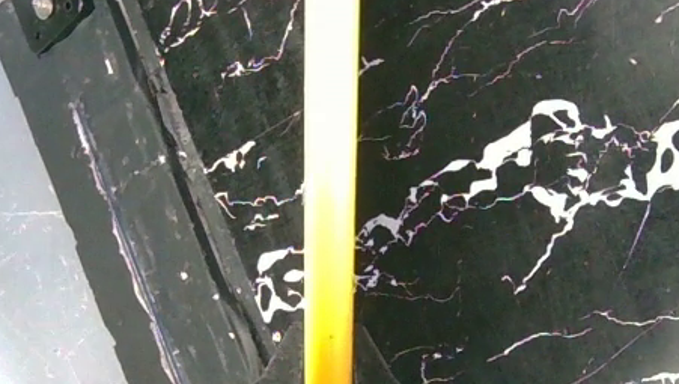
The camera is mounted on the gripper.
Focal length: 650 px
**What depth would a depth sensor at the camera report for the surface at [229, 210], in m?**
0.403 meters

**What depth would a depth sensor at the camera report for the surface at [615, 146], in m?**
0.280 meters

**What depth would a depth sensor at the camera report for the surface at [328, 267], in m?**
0.080 meters

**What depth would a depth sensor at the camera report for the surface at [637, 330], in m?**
0.281 meters

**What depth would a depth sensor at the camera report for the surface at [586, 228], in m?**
0.289 meters

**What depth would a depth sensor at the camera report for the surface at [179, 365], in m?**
0.444 meters

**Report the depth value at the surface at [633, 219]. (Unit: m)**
0.278 meters

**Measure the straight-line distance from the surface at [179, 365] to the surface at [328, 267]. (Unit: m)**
0.396 meters

